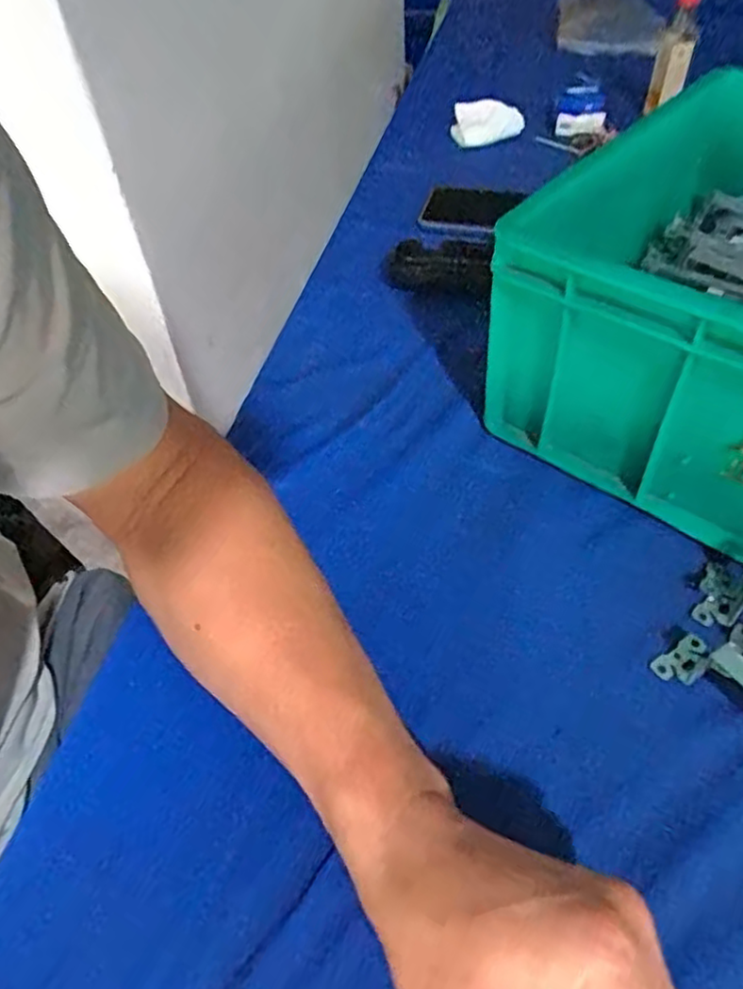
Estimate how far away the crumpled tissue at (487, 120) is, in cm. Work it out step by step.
Edges: (450, 129), (524, 119)
Real size ≈ 8.1 cm
Size in the image = sqrt((524 - 450)^2 + (129 - 119)^2) = 75 px
Focal length ≈ 670 px
Distance = focal length * real size / size in the image = 670 * 8.1 / 75 = 72.4 cm
